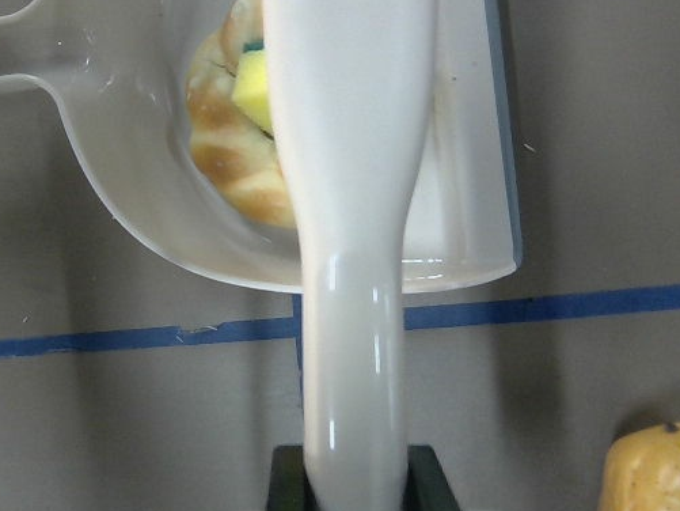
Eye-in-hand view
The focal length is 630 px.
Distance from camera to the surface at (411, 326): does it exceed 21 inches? No.
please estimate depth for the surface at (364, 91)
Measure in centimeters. 14.8 centimeters.
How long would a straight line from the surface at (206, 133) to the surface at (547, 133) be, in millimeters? 145 millimeters.
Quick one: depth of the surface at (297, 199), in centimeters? 15.3 centimeters.
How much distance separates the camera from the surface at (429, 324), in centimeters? 27.8 centimeters.
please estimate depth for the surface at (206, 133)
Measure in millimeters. 276 millimeters.
